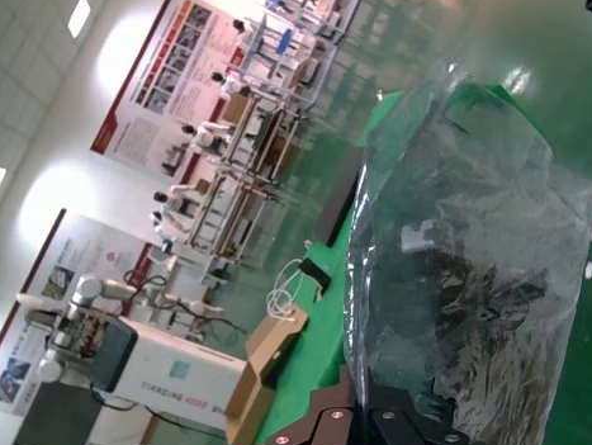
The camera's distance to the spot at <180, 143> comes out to 927 cm.
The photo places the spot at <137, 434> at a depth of 870 cm.
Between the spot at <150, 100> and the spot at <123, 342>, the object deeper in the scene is the spot at <150, 100>.
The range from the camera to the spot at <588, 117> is 173 cm.
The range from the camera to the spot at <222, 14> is 918 cm.
